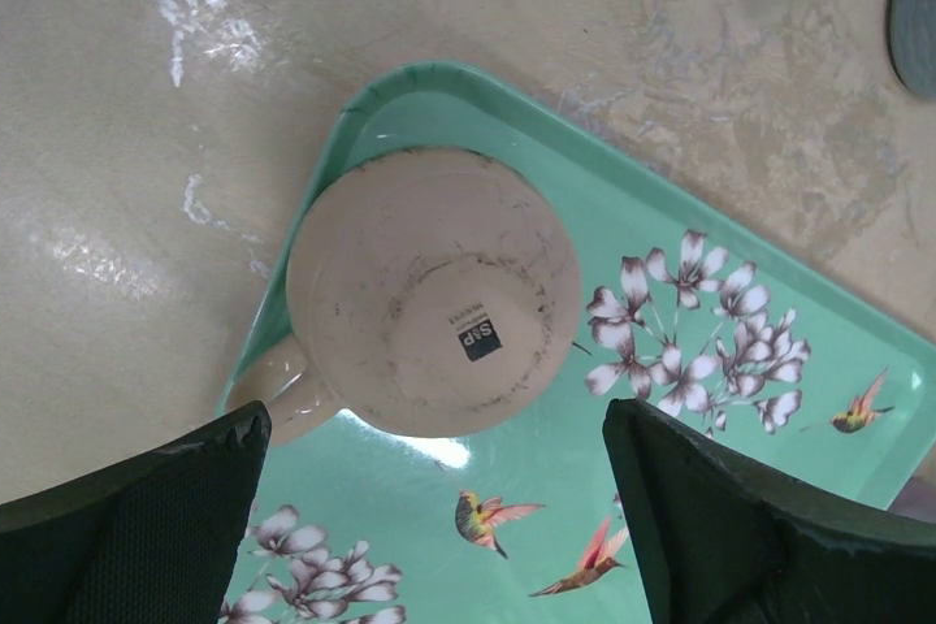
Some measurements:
Q1. Turning the picture 90 degrees anticlockwise into portrait, which half would hold the tray located at (x=766, y=347), the bottom or top?
A1. Top

Q2. If this photo were flipped horizontally, which side would the tray located at (x=766, y=347) be on, right or left?
A2. Left

